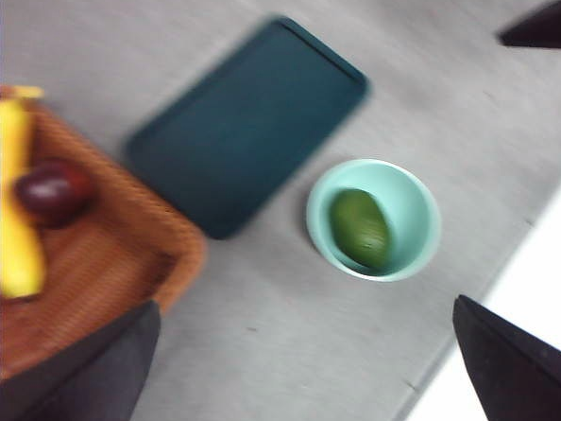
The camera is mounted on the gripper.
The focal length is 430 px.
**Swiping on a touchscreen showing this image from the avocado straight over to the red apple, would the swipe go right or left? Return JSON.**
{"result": "left"}

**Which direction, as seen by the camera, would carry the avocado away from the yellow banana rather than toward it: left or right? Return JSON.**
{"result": "right"}

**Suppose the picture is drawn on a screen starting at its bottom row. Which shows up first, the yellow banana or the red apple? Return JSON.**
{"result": "the yellow banana"}

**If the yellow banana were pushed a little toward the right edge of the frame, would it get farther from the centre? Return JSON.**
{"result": "no"}

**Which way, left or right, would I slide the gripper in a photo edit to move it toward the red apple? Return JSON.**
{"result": "left"}

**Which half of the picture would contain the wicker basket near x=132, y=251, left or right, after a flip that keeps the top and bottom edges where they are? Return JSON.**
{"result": "right"}

